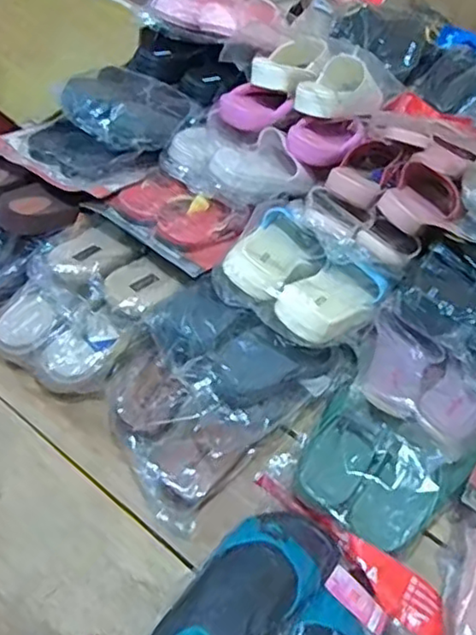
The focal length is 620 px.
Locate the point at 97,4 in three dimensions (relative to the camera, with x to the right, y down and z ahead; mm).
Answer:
(-289, -646, 1208)

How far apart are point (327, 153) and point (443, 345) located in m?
0.335

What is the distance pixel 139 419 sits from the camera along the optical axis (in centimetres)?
74.1

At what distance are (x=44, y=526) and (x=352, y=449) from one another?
357 mm

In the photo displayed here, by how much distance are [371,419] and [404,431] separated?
3.9 cm

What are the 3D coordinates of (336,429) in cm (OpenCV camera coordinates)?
(11.5, 12.8, 75.6)

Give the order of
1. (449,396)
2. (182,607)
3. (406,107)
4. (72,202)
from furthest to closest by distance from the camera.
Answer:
1. (406,107)
2. (72,202)
3. (449,396)
4. (182,607)

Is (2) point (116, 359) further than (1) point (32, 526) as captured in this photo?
Yes

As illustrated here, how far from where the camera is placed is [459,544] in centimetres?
71.0

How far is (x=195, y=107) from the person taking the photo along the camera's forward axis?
3.167 feet

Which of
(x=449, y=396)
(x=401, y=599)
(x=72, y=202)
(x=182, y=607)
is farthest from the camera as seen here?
(x=72, y=202)

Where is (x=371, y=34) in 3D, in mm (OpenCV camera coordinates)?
(251, -534, 1116)

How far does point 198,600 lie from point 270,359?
0.828 feet

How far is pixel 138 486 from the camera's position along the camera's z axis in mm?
746

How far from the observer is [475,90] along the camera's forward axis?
3.529 feet

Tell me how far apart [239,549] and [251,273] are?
11.38 inches

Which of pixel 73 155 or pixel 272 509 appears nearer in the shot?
pixel 272 509

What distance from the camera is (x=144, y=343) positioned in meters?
0.793

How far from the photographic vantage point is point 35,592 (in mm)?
680

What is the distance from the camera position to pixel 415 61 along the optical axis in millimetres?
1112

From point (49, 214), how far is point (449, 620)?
663mm

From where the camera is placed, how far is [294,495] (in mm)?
731
